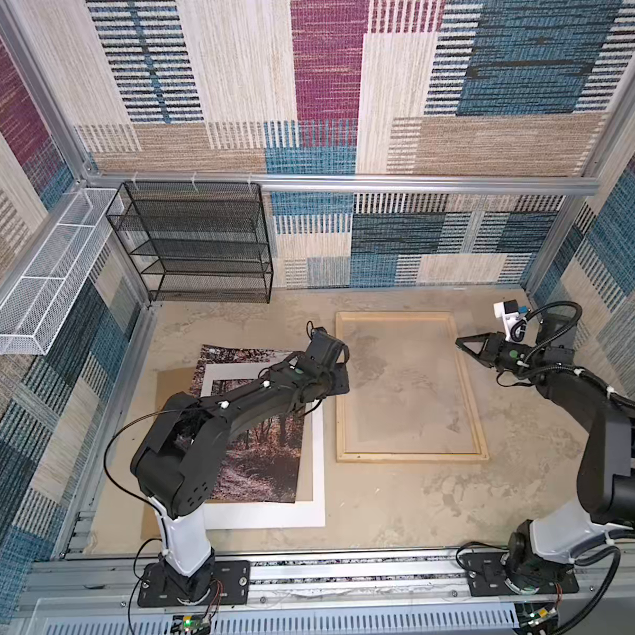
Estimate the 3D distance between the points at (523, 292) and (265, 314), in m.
0.798
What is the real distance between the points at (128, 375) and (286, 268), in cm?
53.0
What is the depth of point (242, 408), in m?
0.549
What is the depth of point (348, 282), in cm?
126.2
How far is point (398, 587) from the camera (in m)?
0.748
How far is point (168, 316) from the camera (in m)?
1.188
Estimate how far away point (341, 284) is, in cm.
127.1
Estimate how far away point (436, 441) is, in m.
0.932
